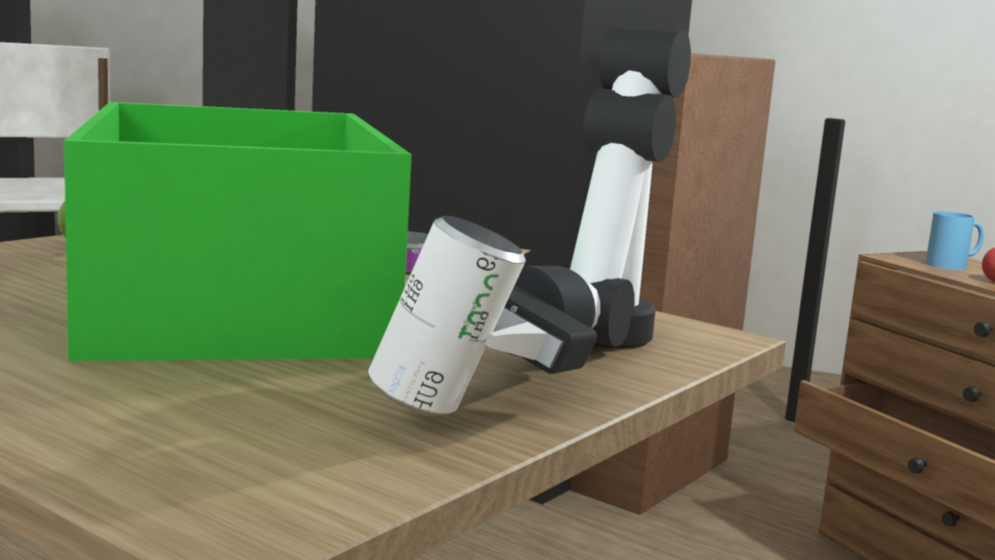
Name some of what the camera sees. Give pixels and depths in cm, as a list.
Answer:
- can (445, 316): 69.9 cm

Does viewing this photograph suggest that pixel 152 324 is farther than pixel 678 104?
No

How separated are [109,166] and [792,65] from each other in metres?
2.794

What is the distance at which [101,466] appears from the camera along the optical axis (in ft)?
2.143

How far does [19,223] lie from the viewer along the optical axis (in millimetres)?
3322

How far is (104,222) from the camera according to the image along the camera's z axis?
0.822 metres

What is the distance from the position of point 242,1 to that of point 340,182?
2379 millimetres

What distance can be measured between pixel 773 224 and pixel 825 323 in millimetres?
351

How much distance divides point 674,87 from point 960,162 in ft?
8.366

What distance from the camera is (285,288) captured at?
2.849 feet

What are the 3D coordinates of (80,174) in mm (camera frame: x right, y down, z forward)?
(-311, -79, 810)

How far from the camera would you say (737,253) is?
2.448m

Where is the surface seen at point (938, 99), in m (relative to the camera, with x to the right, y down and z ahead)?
(1.294, -0.530, 3.186)

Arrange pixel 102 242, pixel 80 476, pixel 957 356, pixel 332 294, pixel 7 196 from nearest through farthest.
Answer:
pixel 80 476
pixel 102 242
pixel 332 294
pixel 957 356
pixel 7 196

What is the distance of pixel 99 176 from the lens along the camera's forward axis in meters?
0.814

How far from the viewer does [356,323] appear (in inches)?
35.01

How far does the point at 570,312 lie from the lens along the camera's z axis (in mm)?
839

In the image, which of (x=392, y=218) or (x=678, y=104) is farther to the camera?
(x=678, y=104)
